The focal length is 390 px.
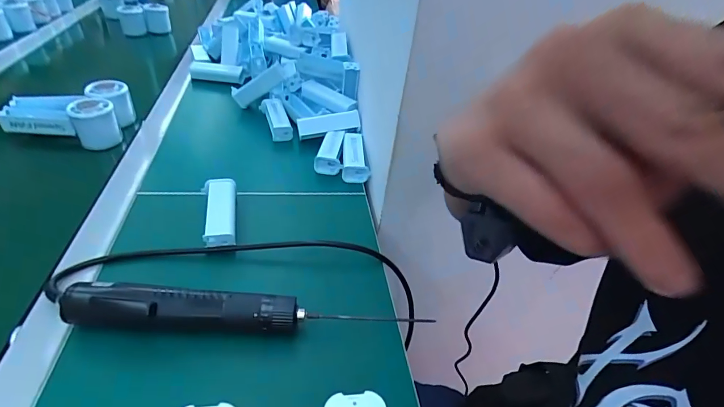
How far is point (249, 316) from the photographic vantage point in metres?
0.34

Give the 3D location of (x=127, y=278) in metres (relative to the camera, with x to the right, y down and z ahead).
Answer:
(-0.250, 0.080, 0.412)

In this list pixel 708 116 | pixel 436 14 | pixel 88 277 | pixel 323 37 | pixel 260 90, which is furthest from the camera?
pixel 323 37

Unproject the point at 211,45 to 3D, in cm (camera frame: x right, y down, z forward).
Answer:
(-36.0, -37.9, 92.1)

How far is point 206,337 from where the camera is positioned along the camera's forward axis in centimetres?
34.9

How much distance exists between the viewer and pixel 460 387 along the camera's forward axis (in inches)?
21.71

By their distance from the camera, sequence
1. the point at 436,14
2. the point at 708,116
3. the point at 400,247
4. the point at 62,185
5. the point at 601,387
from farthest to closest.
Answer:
the point at 62,185 > the point at 400,247 > the point at 436,14 > the point at 601,387 > the point at 708,116

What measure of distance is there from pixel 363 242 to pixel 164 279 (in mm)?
333

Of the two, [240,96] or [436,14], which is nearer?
[436,14]

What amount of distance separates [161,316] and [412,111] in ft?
1.04

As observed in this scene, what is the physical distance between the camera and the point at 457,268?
1.738 feet

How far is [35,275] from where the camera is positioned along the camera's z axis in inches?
26.08

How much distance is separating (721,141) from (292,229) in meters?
0.58

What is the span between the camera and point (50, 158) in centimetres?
59.1

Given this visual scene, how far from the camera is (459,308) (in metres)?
0.55

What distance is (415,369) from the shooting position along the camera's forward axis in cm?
56.2

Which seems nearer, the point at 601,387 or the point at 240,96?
the point at 601,387

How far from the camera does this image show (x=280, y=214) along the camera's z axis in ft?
2.01

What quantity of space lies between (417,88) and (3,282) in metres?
0.74

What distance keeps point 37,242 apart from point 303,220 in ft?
1.47

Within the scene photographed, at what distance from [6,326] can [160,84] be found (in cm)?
137.0

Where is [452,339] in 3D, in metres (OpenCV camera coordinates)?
(0.132, 0.198, 0.561)

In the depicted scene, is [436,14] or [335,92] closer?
[436,14]
